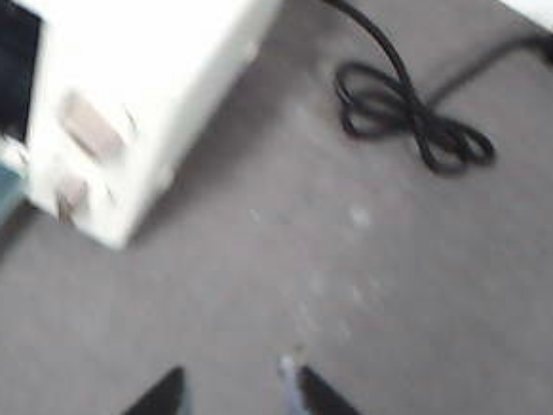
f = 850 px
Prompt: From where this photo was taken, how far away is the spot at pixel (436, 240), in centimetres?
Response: 63.0 centimetres

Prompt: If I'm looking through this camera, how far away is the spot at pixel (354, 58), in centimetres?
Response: 68.1 centimetres

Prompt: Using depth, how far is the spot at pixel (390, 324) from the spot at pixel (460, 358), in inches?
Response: 2.2 inches

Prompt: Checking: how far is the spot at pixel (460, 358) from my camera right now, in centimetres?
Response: 59.2 centimetres

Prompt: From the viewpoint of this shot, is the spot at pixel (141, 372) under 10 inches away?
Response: no

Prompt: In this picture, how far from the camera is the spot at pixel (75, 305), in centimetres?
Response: 52.1 centimetres

